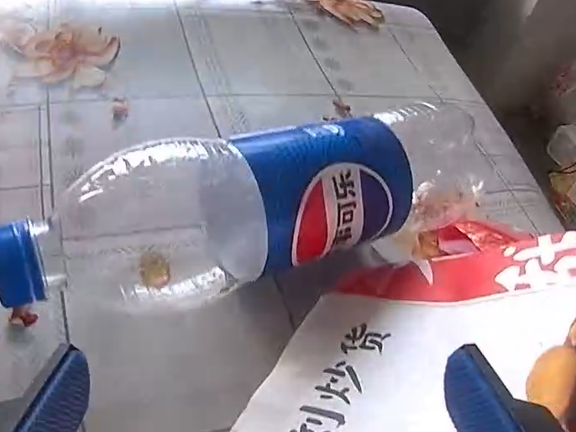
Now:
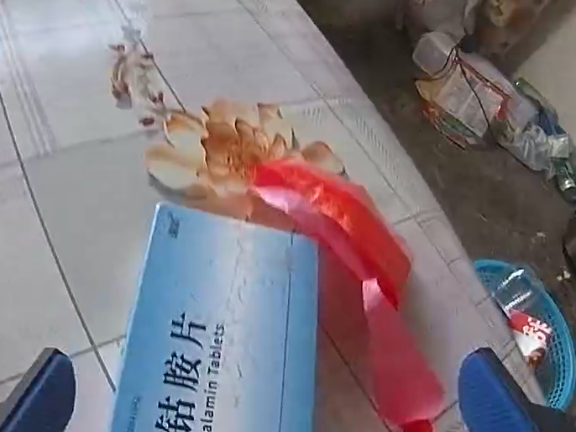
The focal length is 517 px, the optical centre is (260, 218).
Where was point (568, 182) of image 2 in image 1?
out of view
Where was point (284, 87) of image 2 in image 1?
[475, 177]
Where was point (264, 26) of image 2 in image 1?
[455, 116]
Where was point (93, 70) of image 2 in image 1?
hidden
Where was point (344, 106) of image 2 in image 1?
[526, 199]
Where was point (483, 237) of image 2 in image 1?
out of view
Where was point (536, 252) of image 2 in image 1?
out of view
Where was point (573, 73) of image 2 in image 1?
out of view
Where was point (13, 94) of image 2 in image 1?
hidden
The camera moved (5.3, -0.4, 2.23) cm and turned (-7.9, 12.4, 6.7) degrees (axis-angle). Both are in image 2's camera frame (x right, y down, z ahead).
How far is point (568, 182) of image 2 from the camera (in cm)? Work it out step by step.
In image 1: out of view, so can't triangulate
Depth ≈ 127.6 cm
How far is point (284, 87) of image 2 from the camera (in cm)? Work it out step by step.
In image 1: (475, 177)
Lens distortion: too large to triangulate
Depth ≈ 32.5 cm
